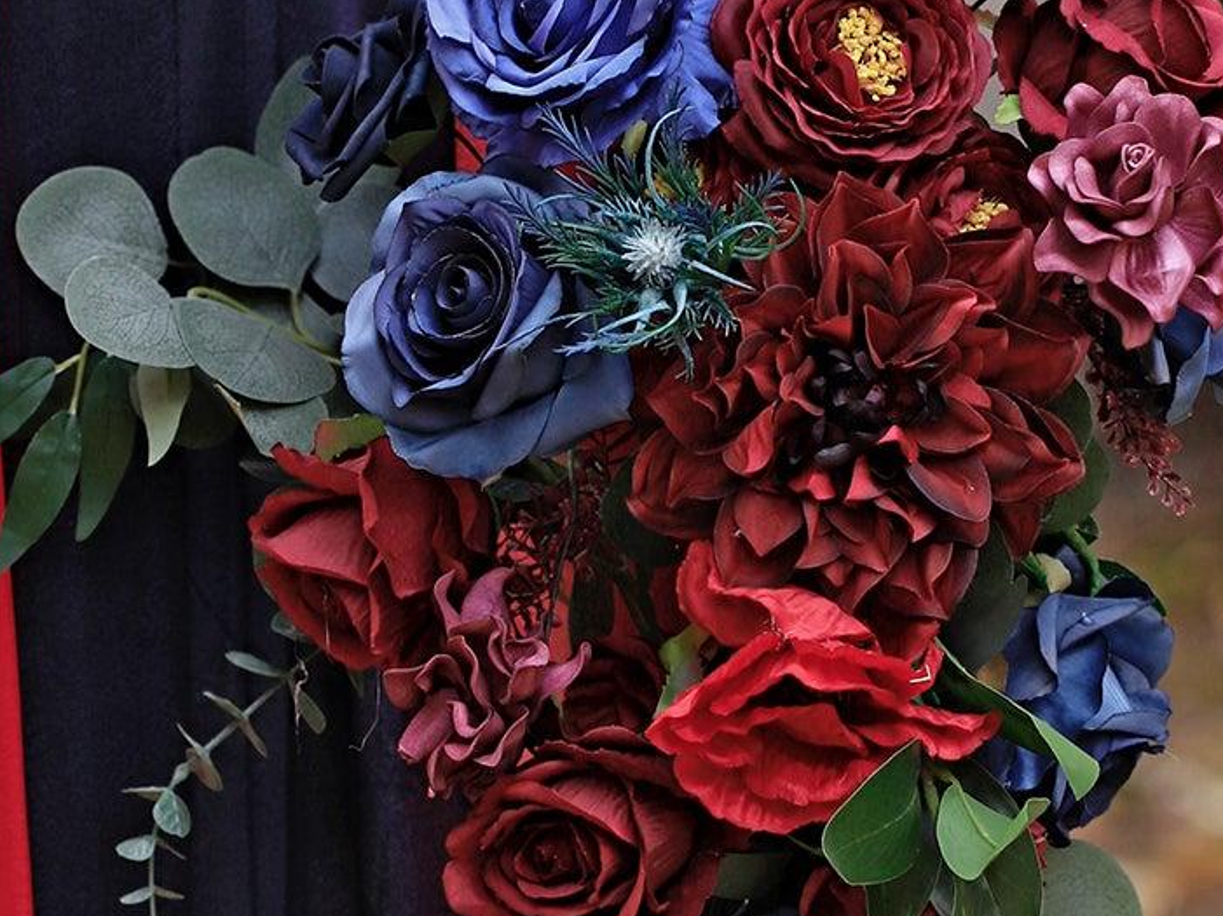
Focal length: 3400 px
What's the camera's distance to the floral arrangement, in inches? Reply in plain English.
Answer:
Seen from the camera, the floral arrangement lies at a depth of 37.4 inches.
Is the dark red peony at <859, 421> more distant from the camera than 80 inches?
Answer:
No
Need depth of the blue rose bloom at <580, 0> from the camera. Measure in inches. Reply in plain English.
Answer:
Relative to the camera, the blue rose bloom at <580, 0> sits at a depth of 37.5 inches.
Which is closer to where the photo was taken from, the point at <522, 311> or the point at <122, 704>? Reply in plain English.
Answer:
In the comparison between the point at <522, 311> and the point at <122, 704>, the closer to the camera is the point at <522, 311>.
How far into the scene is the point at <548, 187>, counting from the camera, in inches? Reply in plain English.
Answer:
In this image, the depth of the point at <548, 187> is roughly 38.4 inches.
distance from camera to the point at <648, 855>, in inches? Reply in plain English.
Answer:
From the viewpoint of this photo, the point at <648, 855> is 37.4 inches away.
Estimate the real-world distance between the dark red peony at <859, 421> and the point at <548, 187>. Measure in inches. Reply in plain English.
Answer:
The dark red peony at <859, 421> and the point at <548, 187> are 4.5 inches apart.
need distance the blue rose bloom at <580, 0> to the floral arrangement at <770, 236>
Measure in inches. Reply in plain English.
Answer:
The blue rose bloom at <580, 0> and the floral arrangement at <770, 236> are 3.3 inches apart.
